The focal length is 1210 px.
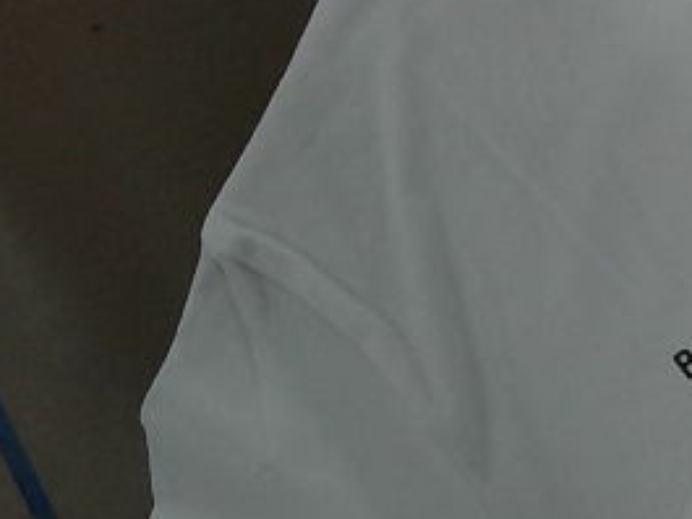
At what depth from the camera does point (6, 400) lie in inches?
18.78

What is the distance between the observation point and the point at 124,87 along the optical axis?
0.453 meters

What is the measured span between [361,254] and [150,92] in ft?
0.349

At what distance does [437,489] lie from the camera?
14.96 inches

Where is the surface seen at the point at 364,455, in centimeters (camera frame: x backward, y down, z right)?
(-39.5, 6.4, 0.6)

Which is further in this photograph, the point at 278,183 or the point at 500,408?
the point at 278,183

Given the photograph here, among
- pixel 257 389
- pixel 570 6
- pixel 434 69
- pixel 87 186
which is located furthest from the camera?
pixel 87 186

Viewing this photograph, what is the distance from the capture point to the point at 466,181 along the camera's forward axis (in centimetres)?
38.0

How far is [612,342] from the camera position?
352mm

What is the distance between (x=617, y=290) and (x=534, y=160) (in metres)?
0.049

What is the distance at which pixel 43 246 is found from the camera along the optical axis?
1.542 feet

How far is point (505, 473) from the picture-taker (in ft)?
1.209

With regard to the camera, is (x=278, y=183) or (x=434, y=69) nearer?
(x=434, y=69)

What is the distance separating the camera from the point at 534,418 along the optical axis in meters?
0.364

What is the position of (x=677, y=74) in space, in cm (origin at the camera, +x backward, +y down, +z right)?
(-34.5, -5.5, 9.7)

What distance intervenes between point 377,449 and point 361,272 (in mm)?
58

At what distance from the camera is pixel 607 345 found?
0.353 metres

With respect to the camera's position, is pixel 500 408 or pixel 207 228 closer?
pixel 500 408

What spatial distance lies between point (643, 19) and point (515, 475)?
0.471 feet

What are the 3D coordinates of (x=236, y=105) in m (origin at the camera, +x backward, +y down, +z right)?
(-0.427, -0.053, -0.037)

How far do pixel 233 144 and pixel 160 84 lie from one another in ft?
0.128

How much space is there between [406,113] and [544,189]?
5.5 cm

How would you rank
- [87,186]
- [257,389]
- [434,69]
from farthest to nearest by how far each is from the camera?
[87,186] → [257,389] → [434,69]
